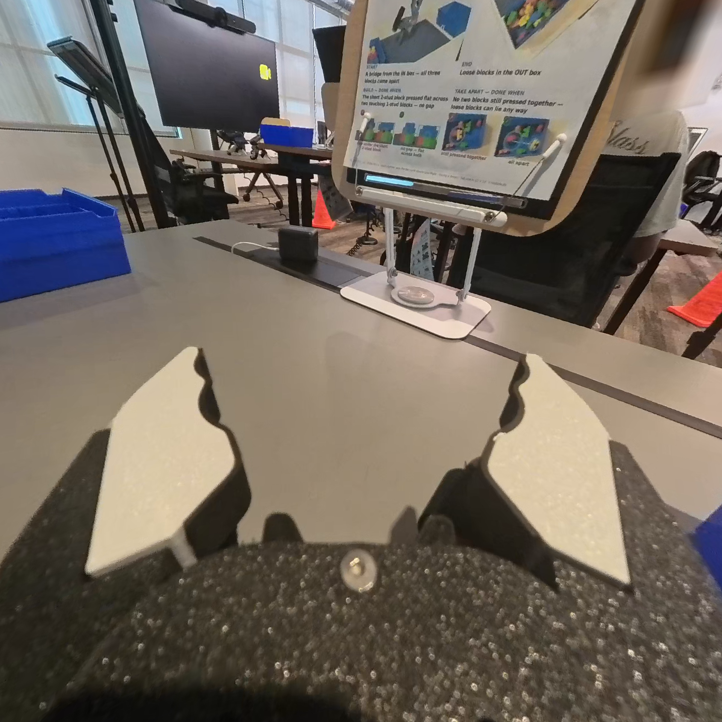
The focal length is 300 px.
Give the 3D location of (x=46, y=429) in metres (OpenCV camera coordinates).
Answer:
(-0.268, 0.059, 0.258)

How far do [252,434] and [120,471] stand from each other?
21.1 cm

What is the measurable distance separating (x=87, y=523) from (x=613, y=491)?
0.108 m

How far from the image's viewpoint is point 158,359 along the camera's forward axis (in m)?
0.345

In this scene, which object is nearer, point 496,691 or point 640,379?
point 496,691

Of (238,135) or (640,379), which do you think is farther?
(238,135)

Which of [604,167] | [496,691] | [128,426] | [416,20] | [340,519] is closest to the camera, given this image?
[496,691]

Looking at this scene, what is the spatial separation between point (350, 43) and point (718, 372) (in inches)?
25.81

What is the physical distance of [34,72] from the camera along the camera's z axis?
3.297 meters

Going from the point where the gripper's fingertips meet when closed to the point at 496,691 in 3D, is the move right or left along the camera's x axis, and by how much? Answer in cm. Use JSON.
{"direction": "right", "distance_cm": 1.7}

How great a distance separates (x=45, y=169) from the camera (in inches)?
140.23

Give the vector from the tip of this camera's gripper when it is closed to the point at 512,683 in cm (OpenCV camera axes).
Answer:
(1.9, 5.1, -10.5)

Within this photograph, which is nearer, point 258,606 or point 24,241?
point 258,606

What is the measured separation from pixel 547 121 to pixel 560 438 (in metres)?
0.376

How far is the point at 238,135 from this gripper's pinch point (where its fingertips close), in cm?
506.5

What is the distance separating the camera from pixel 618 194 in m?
0.770

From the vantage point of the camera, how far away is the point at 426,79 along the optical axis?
1.172ft

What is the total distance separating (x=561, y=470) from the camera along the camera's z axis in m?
0.071

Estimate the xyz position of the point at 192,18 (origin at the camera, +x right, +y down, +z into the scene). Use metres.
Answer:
(-1.737, -3.522, 3.119)

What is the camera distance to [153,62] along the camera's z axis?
118.79 inches

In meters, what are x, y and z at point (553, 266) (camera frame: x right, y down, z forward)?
(0.624, -0.307, 0.983)

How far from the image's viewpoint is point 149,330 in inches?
15.34

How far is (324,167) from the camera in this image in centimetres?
194.9

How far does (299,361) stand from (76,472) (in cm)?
29.5

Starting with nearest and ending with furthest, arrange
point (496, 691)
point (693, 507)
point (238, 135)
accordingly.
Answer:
point (496, 691) < point (693, 507) < point (238, 135)

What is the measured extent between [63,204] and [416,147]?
64.4cm

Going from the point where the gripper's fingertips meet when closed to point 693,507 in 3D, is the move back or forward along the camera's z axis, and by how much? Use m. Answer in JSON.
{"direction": "forward", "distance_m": 0.101}
